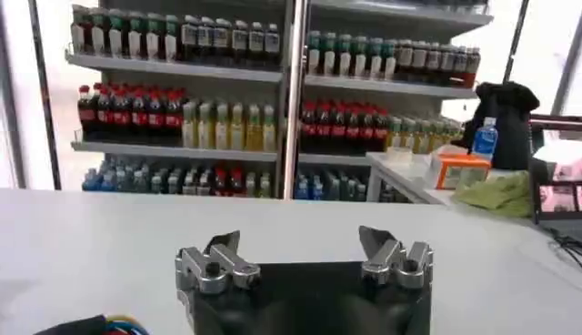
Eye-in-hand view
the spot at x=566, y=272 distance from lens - 0.48 metres.
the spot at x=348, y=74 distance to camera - 1.41 metres.
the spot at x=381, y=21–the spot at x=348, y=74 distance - 0.37 metres.
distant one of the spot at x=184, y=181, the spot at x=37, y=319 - The spot at x=184, y=181.
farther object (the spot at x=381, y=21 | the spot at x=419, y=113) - The spot at x=419, y=113.
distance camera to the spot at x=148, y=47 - 1.26 metres.
